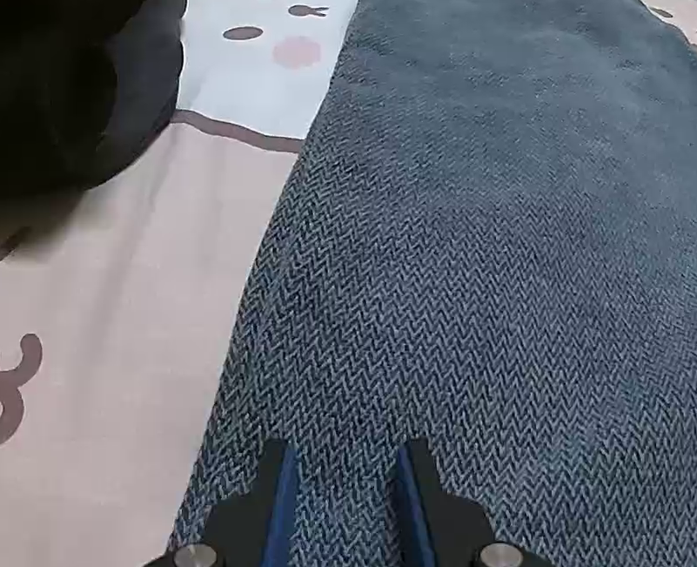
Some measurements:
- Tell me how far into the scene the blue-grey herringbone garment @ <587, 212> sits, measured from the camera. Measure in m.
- About 0.190 m
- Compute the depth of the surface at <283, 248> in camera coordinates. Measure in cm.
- About 16.7 cm
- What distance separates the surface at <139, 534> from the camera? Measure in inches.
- About 3.9 in
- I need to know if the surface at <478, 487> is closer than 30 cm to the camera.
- Yes
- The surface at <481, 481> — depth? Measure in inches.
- About 4.8 in
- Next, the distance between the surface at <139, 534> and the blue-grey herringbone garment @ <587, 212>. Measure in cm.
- About 18.4 cm
